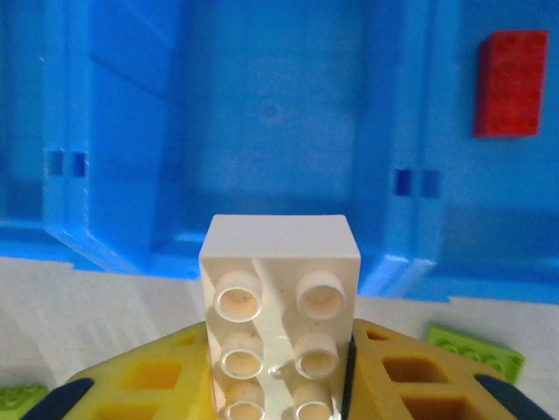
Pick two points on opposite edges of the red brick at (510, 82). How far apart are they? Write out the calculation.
Actual size ≈ 6.3 cm
Opposite edges: (506, 137), (514, 30)
Apparent size = √((514 − 506)² + (137 − 30)²) = 107 px
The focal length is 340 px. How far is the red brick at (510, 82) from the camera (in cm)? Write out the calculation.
Distance from the camera = focal length × actual size / apparent size = 340 × 6.3 / 107 = 20.0 cm
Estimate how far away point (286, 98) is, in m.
0.248
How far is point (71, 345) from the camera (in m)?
0.288
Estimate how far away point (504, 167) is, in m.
0.236
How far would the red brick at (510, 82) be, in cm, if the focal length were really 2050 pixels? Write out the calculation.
Distance from the camera = focal length × actual size / apparent size = 2050 × 6.3 / 107 = 120.7 cm
